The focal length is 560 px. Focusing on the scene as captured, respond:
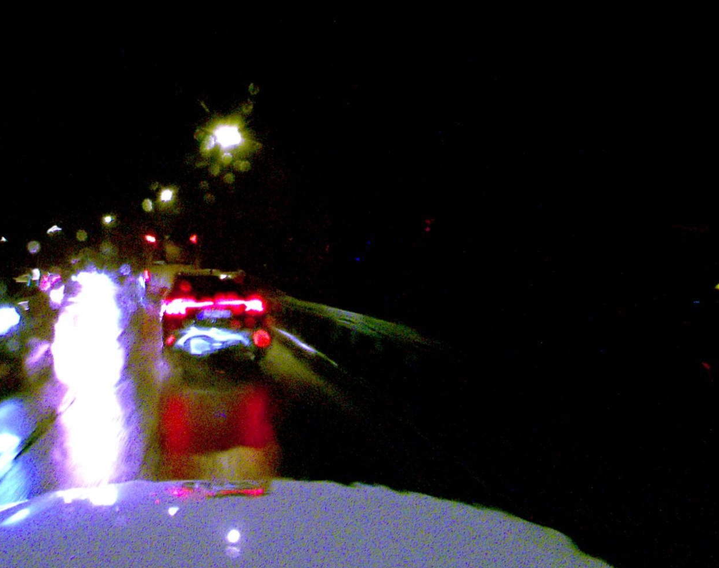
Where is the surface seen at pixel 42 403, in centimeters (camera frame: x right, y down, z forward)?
(-360, 138, 588)

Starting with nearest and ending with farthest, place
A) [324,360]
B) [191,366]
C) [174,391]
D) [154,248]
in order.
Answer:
[174,391] → [191,366] → [324,360] → [154,248]

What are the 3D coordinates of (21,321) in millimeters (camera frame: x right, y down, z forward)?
(-5414, 618, 8178)

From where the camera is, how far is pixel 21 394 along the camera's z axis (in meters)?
6.42

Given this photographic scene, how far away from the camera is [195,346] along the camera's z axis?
26.1 ft

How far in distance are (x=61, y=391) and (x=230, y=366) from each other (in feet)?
8.58

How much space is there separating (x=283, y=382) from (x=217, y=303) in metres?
1.52

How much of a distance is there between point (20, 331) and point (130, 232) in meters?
50.1

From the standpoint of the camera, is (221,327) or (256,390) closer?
(256,390)

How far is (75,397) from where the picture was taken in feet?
20.8

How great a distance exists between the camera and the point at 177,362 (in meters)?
7.96

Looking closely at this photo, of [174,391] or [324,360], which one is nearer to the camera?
[174,391]

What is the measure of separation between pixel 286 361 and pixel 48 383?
3.53m

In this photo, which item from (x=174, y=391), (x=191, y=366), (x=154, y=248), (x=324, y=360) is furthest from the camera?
(x=154, y=248)

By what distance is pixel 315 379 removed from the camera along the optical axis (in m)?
7.68

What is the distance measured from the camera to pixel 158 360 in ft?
25.6

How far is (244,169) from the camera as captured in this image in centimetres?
3750

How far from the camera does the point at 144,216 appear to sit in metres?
55.7

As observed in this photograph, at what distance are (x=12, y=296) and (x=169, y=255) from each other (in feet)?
51.5

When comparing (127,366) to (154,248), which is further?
(154,248)

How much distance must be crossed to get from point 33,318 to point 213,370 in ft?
10.9

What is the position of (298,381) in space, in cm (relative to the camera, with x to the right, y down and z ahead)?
(-79, 125, 737)

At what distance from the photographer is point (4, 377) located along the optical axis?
7.55 meters
